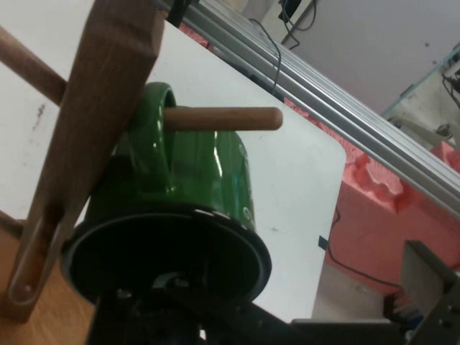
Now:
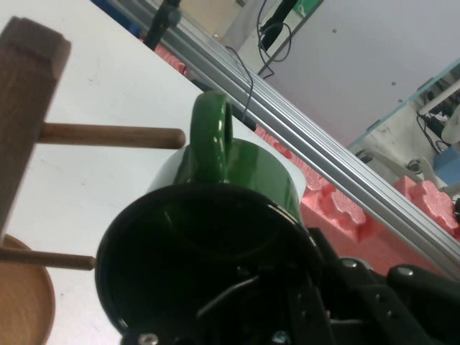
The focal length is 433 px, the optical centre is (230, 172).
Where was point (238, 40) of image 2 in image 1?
[260, 12]
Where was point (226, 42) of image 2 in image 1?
[248, 14]
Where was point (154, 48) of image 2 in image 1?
[178, 27]
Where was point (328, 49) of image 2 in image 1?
[356, 13]
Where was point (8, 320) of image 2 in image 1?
[65, 315]
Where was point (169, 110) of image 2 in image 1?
[201, 89]
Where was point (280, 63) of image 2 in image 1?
[306, 31]
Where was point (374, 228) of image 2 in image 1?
[413, 198]
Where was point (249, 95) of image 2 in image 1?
[278, 68]
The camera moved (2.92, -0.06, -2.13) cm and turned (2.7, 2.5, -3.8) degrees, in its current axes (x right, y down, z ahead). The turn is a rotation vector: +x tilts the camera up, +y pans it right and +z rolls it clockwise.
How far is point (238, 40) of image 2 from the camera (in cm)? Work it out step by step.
Match in image 1: (260, 12)
Lens distortion: small
With the camera's turn undone = (260, 12) rotated by (-2.7, -2.5, 3.8) degrees = (250, 37)
Shift in x = 250 − 238 = 12 px
Pixels from centre = 250 − 230 = 20 px
Depth = (focal length × move right − pixels from centre × move ahead) / shift = (433 × 2.92 − 20 × (-2.13)) / 12 = (1264.36 − (-42.6)) / 12 = 1306.96 / 12 = 108.9 cm
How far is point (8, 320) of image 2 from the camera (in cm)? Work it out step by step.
Match in image 1: (65, 315)
Lens distortion: small
With the camera's turn undone = (65, 315) rotated by (-2.7, -2.5, 3.8) degrees = (30, 329)
Shift in x = 30 − 8 = 22 px
Pixels from centre = 30 − 230 = -200 px
Depth = (focal length × move right − pixels from centre × move ahead) / shift = (433 × 2.92 − (-200) × (-2.13)) / 22 = (1264.36 − 426) / 22 = 838.36 / 22 = 38.1 cm
